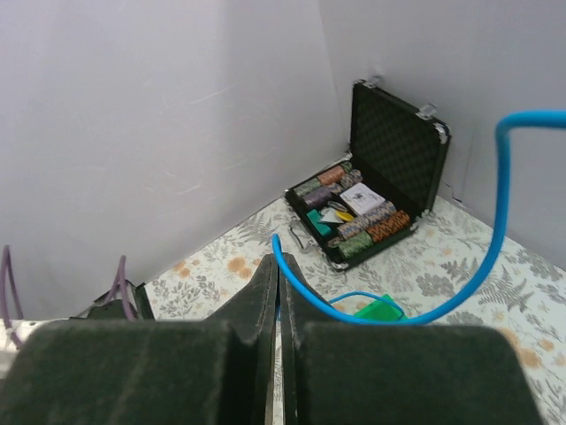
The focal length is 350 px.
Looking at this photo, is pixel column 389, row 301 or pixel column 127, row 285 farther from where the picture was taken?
Pixel column 127, row 285
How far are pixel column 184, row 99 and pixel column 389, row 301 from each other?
About 58.5 centimetres
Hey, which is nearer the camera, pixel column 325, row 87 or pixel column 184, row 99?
Pixel column 184, row 99
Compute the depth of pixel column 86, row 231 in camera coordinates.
About 79.2 centimetres
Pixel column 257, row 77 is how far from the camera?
About 81.2 centimetres
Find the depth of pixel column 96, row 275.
About 86.5 centimetres
